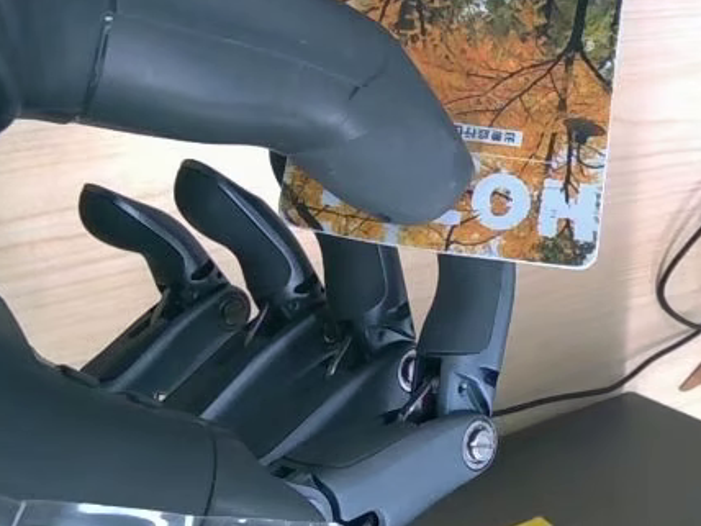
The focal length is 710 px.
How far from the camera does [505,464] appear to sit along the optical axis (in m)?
0.427

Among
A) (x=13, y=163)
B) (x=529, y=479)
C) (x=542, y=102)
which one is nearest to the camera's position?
(x=542, y=102)

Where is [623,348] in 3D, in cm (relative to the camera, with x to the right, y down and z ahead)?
(19.3, 6.0, 47.6)

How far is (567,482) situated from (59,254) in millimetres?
292

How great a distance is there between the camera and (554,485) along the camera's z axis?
39.4 centimetres

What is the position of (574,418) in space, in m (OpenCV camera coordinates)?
(0.152, 0.106, 0.459)

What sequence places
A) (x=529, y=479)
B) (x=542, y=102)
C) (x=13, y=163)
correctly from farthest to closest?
(x=529, y=479) > (x=13, y=163) > (x=542, y=102)

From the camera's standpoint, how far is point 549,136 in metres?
0.127

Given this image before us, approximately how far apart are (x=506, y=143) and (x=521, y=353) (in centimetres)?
33.6

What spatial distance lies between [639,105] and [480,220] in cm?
31.5

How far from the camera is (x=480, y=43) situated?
12.9cm

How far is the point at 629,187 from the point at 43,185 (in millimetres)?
316

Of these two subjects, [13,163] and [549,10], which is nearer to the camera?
[549,10]

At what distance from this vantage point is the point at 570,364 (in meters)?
0.464

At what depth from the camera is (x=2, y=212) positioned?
31.4 centimetres

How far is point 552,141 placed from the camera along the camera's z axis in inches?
4.98

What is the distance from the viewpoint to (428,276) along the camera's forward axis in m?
0.388

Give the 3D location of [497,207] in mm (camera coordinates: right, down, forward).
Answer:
(27, -10, 127)

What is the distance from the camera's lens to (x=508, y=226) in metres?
0.127

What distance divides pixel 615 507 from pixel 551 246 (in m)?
0.288

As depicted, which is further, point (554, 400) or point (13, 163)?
point (554, 400)

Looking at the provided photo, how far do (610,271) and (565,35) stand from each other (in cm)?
34.3
